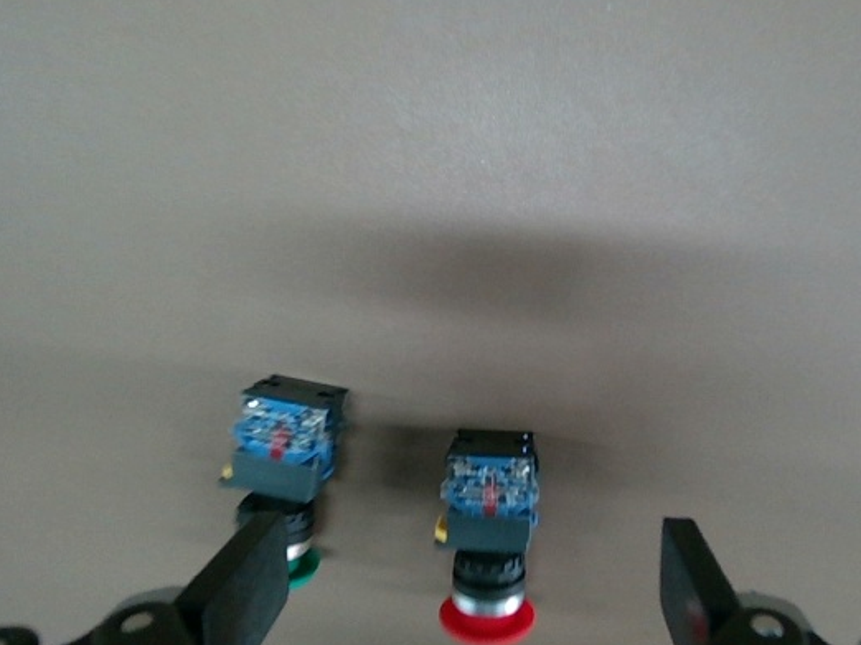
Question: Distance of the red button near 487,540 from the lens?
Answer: 242 millimeters.

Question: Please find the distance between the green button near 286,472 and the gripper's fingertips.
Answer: 109 millimeters.

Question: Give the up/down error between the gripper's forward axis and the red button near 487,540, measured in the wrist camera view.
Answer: 40 millimeters down.

